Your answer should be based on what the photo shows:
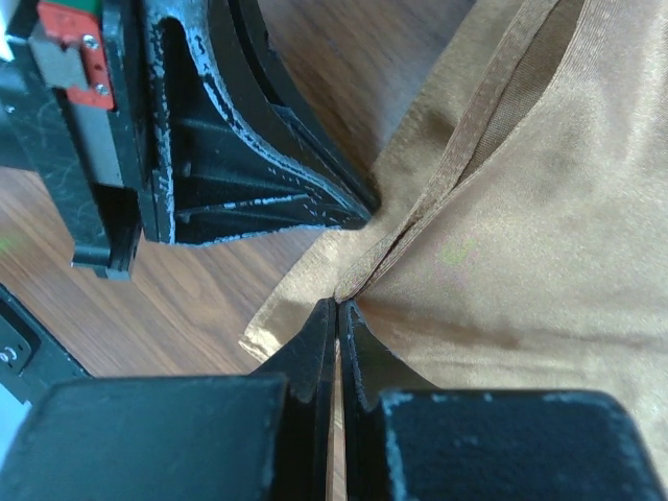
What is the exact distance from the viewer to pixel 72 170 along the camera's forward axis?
0.300ft

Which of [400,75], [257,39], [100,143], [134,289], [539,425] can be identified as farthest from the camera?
[134,289]

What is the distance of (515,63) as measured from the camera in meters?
0.131

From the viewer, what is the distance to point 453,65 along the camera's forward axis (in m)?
0.145

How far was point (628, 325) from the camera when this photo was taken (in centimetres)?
15.7

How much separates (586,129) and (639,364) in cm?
10.0

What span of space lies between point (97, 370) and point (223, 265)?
0.194 m

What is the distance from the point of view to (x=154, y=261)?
0.255m

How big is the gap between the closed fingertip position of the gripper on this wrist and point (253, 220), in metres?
0.049

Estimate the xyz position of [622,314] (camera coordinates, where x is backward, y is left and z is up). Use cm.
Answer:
(-15.6, -10.7, -2.2)

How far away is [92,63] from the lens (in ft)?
0.227

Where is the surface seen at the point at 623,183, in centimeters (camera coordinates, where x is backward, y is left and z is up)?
(-13.5, -9.3, 2.5)

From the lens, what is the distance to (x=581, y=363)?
0.564 ft

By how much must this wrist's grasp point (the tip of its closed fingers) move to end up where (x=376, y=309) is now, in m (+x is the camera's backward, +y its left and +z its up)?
(-0.037, -0.017, -0.006)

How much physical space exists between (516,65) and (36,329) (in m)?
0.400

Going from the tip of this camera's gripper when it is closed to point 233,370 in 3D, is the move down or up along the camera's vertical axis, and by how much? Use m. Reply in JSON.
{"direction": "down", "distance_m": 0.057}

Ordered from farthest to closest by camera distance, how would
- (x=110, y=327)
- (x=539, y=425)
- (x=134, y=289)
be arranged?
(x=110, y=327)
(x=134, y=289)
(x=539, y=425)

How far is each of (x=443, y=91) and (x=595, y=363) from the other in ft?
0.419

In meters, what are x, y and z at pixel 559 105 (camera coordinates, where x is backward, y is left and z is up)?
(-0.132, -0.071, 0.049)

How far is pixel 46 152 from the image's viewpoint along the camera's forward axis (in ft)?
0.282

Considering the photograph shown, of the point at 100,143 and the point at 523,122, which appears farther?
the point at 523,122

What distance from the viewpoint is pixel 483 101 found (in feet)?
0.448

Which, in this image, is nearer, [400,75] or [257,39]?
[257,39]

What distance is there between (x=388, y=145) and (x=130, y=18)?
113 mm

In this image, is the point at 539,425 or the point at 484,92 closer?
the point at 539,425

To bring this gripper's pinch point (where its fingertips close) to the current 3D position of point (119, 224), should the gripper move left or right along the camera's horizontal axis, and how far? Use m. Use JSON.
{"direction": "left", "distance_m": 0.070}

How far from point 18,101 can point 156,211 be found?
0.058m
